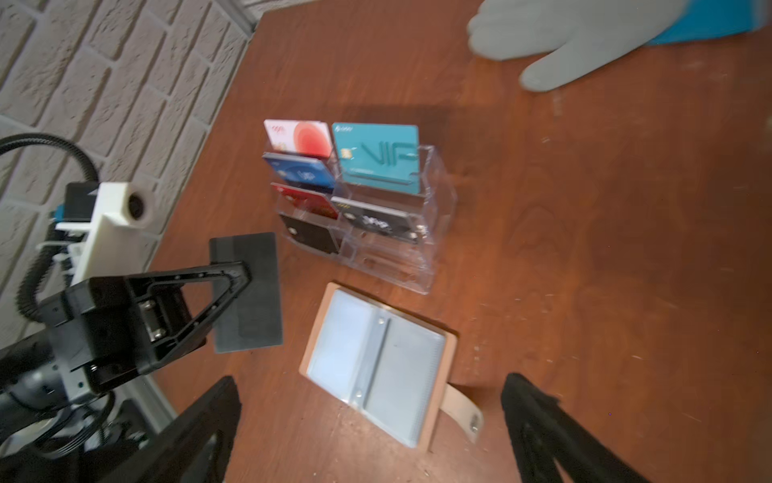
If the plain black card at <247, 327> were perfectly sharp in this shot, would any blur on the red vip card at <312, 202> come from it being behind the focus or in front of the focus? behind the focus
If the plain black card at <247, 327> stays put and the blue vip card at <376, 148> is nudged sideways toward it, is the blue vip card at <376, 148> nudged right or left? left
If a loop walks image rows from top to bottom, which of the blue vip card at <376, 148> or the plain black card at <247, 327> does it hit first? the blue vip card
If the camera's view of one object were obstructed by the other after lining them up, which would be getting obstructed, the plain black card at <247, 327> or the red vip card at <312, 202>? the red vip card
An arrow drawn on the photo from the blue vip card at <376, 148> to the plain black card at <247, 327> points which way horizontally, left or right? left
